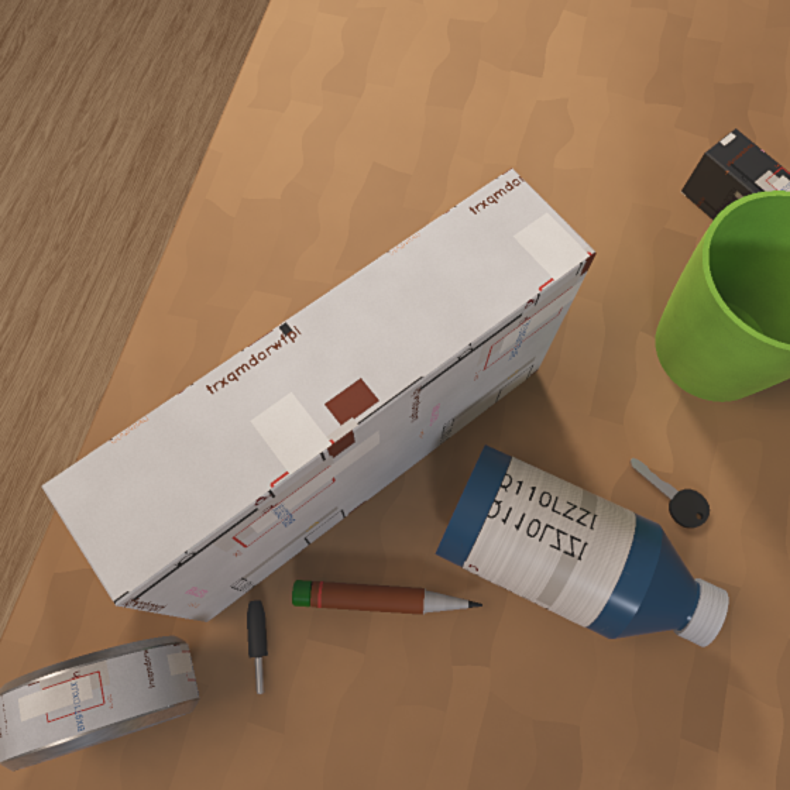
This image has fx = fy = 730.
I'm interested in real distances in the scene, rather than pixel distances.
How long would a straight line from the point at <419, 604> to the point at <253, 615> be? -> Around 87 mm
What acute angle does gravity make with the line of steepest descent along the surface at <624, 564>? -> Around 86°
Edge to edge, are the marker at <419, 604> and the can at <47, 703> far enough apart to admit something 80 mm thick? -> No
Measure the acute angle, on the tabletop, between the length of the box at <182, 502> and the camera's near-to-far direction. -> Around 52°
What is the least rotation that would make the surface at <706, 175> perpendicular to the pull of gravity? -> Around 90°
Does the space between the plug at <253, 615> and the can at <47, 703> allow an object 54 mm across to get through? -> No
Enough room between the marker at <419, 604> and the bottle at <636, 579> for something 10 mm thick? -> Yes
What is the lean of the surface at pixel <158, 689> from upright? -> Around 36°
